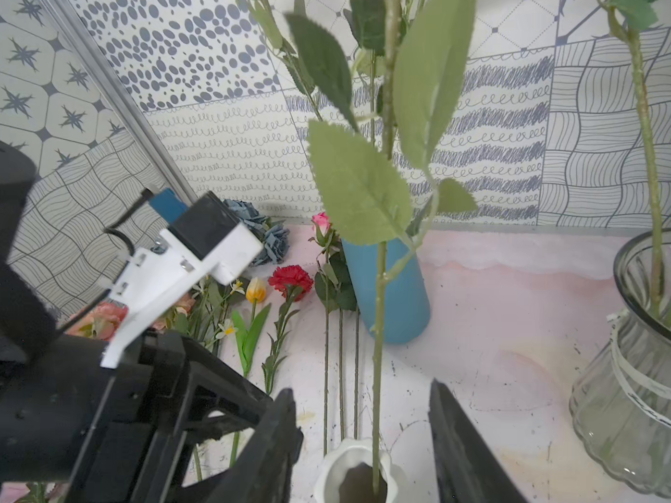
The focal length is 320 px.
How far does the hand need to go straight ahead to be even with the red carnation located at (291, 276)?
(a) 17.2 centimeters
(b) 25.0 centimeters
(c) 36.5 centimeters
(c)
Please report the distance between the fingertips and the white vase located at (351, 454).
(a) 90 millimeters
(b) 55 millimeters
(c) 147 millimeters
(c)
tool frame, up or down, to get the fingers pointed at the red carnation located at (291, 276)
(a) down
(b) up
(a)
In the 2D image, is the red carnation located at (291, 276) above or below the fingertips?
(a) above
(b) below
(a)
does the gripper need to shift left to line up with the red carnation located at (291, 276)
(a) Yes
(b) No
(a)
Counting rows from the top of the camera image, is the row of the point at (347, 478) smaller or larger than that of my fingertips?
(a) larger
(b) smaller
(a)
